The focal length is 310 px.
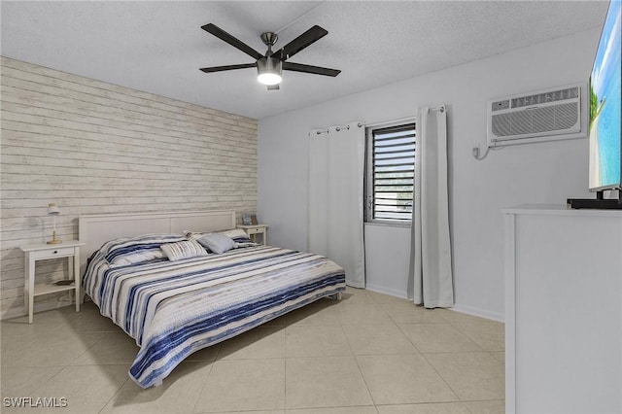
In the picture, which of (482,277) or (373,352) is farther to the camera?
(482,277)

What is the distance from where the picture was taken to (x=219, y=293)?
245 centimetres

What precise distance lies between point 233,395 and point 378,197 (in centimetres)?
281

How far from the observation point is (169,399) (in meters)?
1.84

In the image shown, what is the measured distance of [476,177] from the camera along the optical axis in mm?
3074

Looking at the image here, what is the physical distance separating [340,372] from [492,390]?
3.12ft

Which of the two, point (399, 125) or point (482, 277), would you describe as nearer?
point (482, 277)

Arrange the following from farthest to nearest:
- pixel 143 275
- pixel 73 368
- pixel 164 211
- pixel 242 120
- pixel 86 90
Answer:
pixel 242 120, pixel 164 211, pixel 86 90, pixel 143 275, pixel 73 368

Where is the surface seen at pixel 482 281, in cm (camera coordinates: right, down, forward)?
(171, 74, 306)

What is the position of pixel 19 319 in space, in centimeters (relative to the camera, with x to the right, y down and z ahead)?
(-285, 110, 301)

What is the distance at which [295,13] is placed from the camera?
226 cm

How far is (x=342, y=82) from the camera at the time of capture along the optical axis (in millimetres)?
3611

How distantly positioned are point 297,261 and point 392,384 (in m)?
1.59

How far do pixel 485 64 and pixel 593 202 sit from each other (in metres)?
2.37

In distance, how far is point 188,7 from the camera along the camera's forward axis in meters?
2.20

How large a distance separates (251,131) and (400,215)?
2.91 metres

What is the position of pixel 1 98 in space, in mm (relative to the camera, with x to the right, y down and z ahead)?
(-2967, -1039, 2949)

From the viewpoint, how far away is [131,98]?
3812 millimetres

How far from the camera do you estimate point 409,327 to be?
2857 mm

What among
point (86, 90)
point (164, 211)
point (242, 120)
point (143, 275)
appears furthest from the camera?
point (242, 120)

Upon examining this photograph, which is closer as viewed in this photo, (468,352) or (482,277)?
(468,352)

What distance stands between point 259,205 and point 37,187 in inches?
114

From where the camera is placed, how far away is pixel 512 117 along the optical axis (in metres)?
2.81
